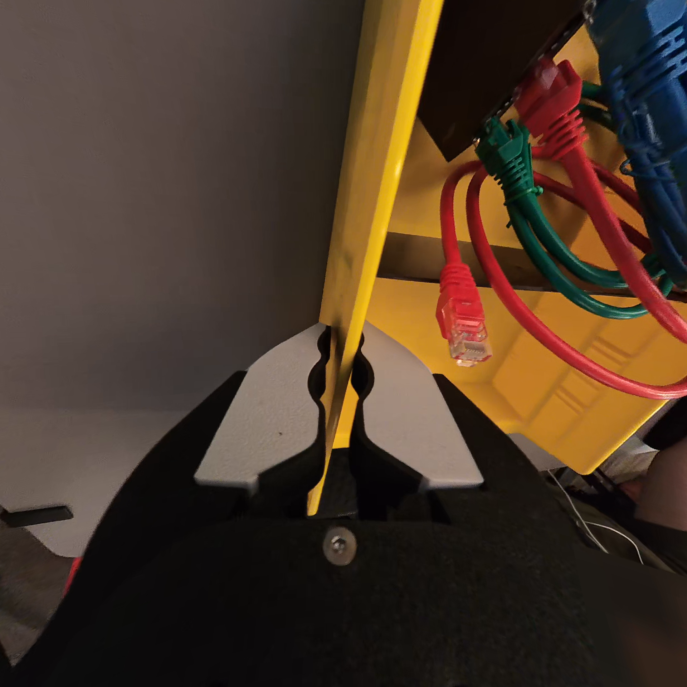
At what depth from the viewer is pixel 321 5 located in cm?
12.2

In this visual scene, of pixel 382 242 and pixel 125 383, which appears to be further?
pixel 125 383

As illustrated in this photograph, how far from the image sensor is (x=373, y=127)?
8.9 cm

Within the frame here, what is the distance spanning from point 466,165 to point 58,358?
262 millimetres

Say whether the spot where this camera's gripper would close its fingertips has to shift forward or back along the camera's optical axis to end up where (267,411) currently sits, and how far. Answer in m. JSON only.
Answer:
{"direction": "back", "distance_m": 0.064}

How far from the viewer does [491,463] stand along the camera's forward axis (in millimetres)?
68

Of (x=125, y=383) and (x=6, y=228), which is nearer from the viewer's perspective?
(x=6, y=228)

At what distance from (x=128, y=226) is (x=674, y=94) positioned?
0.212 metres

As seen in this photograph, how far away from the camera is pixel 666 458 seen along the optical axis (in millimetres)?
460

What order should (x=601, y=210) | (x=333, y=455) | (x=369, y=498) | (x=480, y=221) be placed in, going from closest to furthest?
(x=601, y=210), (x=480, y=221), (x=333, y=455), (x=369, y=498)

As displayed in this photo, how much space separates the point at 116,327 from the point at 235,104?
0.470 feet

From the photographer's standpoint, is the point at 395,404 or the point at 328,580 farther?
the point at 395,404

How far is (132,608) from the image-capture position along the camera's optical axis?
0.042m

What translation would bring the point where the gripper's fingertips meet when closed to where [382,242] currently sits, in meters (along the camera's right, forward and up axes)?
(0.012, -0.059, 0.021)

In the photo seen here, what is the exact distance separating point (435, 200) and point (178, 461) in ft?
0.581

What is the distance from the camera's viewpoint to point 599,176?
0.159 metres

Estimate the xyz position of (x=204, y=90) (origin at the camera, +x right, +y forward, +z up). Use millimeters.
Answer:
(-62, 128, 113)

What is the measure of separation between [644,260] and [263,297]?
7.74 inches

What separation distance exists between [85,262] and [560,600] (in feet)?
0.728

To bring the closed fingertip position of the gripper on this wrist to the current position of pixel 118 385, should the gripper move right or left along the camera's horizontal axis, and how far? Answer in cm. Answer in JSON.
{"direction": "left", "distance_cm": 15.6}

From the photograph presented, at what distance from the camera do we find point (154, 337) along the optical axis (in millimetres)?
188

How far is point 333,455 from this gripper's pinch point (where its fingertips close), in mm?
173

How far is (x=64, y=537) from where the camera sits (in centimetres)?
28.0

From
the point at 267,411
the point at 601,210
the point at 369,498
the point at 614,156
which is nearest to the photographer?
the point at 267,411

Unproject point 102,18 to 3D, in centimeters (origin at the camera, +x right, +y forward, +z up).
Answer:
(-9.3, 11.1, 12.5)

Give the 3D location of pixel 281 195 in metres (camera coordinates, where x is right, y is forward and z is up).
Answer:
(-0.034, 0.159, 0.081)

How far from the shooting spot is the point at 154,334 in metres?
0.186
